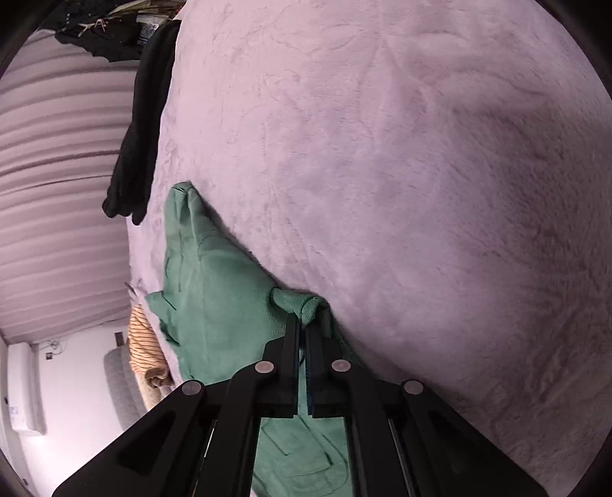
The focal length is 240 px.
More than 30 cm between the camera and the jacket near [222, 298]? (Y/N)
N

Which is nearest the camera out of the spot at pixel [171, 320] and the spot at pixel [357, 167]?
The spot at pixel [357, 167]

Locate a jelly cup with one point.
No jelly cup in this image

